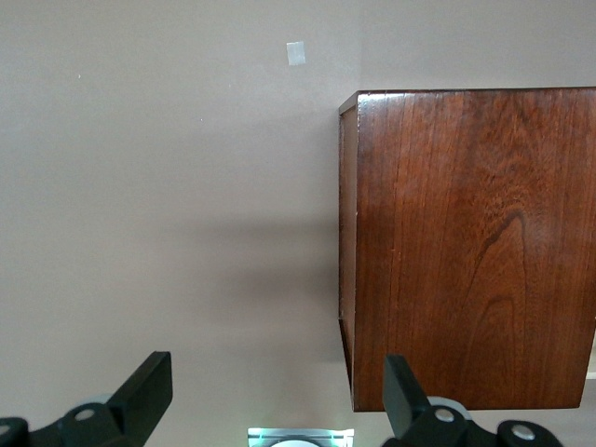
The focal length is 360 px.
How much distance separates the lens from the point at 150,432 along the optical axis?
0.13m

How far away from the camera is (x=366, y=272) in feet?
1.15

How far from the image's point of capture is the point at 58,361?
0.61m

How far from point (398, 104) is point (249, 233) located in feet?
1.04

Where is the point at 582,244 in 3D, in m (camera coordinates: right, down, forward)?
(0.275, 0.017, 0.350)

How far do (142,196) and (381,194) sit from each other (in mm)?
379

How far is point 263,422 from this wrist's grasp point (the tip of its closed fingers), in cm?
55.9

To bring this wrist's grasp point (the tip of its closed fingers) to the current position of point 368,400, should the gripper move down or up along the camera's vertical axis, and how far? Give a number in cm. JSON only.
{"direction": "down", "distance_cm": 12.4}

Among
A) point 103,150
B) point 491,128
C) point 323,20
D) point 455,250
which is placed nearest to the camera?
point 491,128

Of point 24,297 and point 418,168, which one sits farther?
point 24,297

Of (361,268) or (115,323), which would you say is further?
(115,323)

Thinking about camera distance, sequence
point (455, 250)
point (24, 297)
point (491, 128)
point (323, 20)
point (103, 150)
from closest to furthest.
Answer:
1. point (491, 128)
2. point (455, 250)
3. point (323, 20)
4. point (103, 150)
5. point (24, 297)

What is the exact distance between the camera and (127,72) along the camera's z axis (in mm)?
504

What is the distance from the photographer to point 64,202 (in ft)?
1.80

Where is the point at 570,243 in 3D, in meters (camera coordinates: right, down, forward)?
(0.263, 0.016, 0.349)

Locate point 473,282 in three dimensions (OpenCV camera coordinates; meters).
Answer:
(0.171, 0.055, 0.356)

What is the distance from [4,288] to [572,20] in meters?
0.94

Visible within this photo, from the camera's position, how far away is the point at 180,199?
0.55m

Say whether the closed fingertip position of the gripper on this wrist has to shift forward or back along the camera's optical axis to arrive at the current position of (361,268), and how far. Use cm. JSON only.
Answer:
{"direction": "forward", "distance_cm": 18.7}

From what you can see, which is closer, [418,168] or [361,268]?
[418,168]

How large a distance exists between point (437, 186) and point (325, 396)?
1.478 ft

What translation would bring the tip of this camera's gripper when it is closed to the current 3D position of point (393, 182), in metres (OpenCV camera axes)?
(0.095, -0.104, 0.167)

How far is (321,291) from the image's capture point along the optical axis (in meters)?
0.58

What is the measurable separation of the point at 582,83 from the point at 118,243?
72.4 cm

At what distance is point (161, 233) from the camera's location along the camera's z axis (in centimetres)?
55.9

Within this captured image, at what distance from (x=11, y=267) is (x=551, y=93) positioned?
75.4 centimetres

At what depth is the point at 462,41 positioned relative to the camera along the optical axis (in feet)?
1.62
